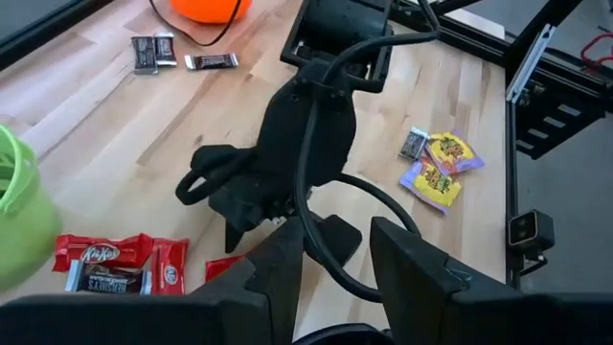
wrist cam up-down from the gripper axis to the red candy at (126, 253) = 0.127 metres down
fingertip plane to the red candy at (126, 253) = 0.173 metres
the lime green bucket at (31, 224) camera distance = 0.262 metres
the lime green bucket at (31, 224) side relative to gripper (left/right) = Left
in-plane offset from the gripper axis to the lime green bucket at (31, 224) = 0.248 metres to the left, 0.073 metres down
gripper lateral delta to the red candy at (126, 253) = 0.198 metres to the left
